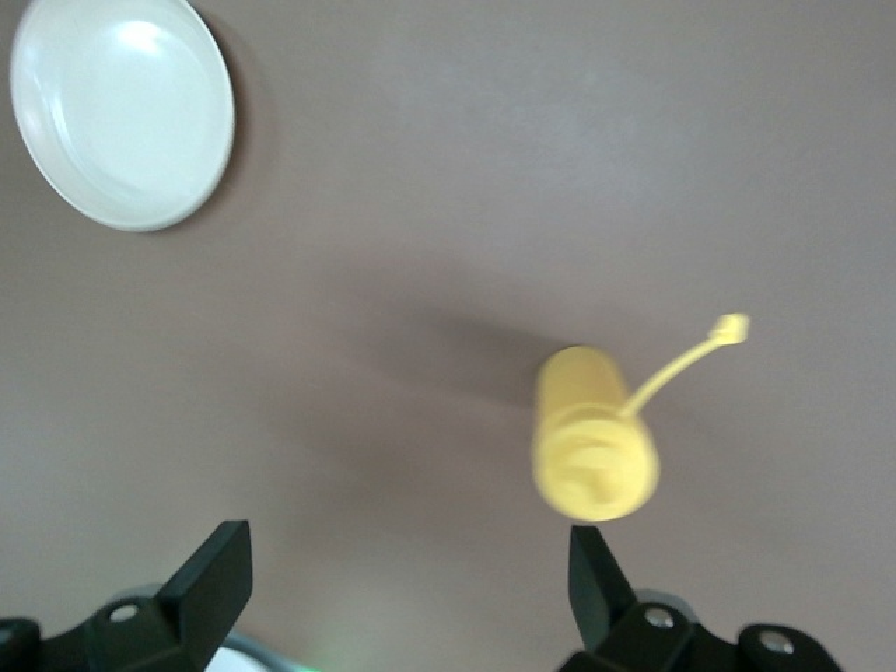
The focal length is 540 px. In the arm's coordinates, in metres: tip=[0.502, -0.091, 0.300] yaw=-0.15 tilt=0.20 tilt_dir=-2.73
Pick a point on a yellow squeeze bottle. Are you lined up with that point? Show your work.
Yellow squeeze bottle: at (594, 441)
Spot straight below the gripper: (495, 330)
Gap right in the image ≈ 0.066 m
Gap up in the image ≈ -0.024 m
Image right, in the arm's axes = (cos(yaw), sin(yaw)) = (cos(-0.15), sin(-0.15)) = (0.989, -0.149)
Image up, in the arm's axes = (-sin(yaw), cos(yaw)) = (0.149, 0.989)
Move = gap right × image right + gap up × image up = 0.066 × (0.989, -0.149) + (-0.024) × (0.149, 0.989) = (0.062, -0.034) m
Target = tip + move = (0.502, -0.091) + (0.062, -0.034) = (0.564, -0.125) m
Distance to move = √(0.062² + (-0.034)²) = 0.071 m
Lined up (within 0.02 m)? 0.071 ≥ 0.02, so no
